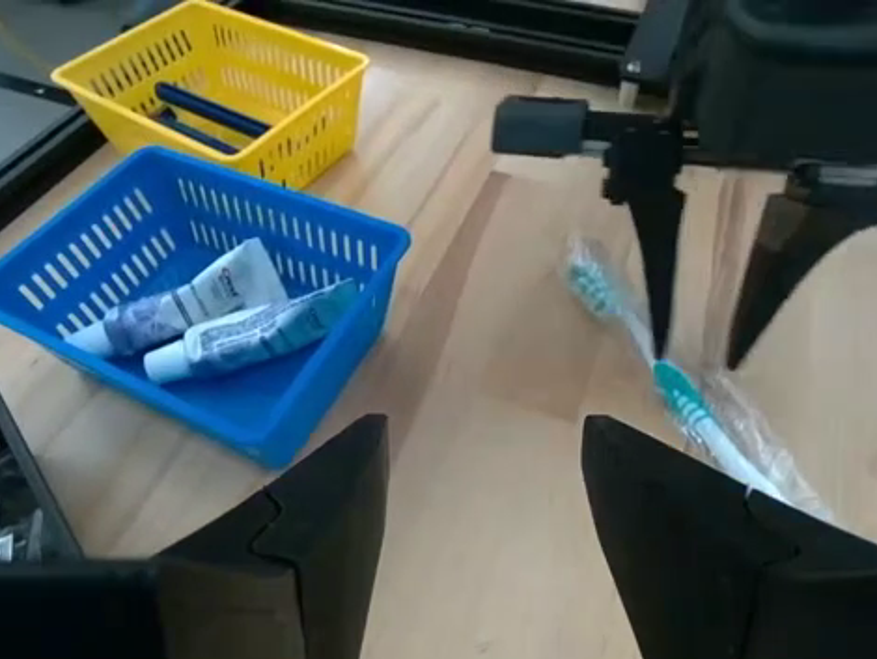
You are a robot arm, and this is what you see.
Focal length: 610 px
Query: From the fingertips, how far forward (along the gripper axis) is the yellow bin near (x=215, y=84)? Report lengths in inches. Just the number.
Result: 13.8
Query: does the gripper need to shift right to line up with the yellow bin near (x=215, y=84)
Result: No
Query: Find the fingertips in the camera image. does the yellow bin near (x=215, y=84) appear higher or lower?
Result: Higher
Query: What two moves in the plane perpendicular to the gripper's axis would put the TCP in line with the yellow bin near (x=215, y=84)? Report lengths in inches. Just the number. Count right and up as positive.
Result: [-6.4, 3.2]
